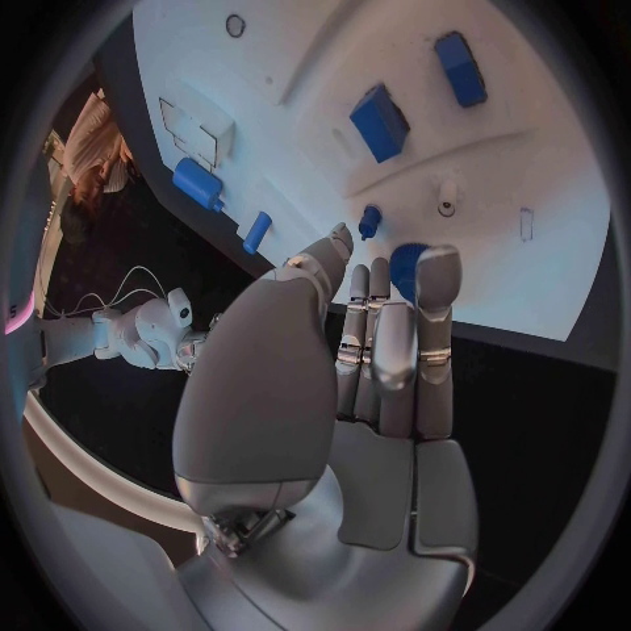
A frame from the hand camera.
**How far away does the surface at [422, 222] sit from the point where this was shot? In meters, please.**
approximately 0.104 metres

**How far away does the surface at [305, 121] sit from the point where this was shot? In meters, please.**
approximately 0.081 metres

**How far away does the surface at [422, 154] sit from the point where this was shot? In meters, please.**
approximately 0.064 metres

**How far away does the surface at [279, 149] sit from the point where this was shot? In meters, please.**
approximately 0.112 metres

